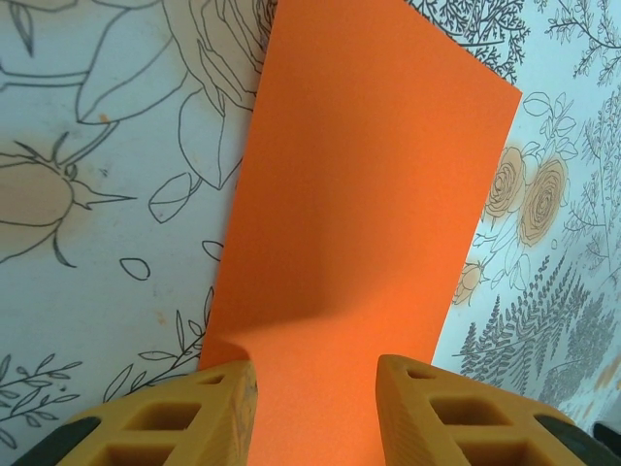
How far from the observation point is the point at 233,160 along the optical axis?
0.243 ft

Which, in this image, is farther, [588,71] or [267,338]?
[588,71]

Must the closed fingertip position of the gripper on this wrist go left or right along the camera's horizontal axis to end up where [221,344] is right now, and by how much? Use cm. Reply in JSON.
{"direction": "left", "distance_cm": 2.1}

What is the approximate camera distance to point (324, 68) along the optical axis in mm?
79

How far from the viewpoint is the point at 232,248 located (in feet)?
0.261

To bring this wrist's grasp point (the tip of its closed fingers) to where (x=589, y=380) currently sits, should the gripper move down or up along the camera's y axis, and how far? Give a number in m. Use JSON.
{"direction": "down", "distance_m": 0.099}

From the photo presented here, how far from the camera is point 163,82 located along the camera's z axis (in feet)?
0.205

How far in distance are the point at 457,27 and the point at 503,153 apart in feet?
0.169

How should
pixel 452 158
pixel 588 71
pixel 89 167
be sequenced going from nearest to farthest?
pixel 89 167
pixel 452 158
pixel 588 71

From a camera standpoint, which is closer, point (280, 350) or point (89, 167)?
point (89, 167)

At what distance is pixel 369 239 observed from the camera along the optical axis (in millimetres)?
103

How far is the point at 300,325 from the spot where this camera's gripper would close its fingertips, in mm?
13

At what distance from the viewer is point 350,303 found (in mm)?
106

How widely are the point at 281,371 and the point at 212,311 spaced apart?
29mm

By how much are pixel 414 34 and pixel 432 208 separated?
0.160 feet

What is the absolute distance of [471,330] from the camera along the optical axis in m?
0.162

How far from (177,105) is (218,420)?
54 mm

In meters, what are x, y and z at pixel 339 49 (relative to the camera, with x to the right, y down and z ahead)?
(0.007, -0.038, 0.080)

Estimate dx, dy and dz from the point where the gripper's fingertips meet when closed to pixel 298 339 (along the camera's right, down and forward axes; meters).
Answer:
(-0.004, -0.008, 0.005)

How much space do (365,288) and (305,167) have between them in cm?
4.2

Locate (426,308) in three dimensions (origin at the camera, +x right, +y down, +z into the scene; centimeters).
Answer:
(4.2, 2.6, 13.2)

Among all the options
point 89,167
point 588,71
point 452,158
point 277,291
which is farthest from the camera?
point 588,71

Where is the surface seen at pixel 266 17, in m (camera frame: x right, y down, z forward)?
(-0.007, -0.039, 0.069)

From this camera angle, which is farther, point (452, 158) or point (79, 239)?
point (452, 158)

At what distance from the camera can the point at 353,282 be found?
0.343 feet

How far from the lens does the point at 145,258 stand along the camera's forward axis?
0.070 m
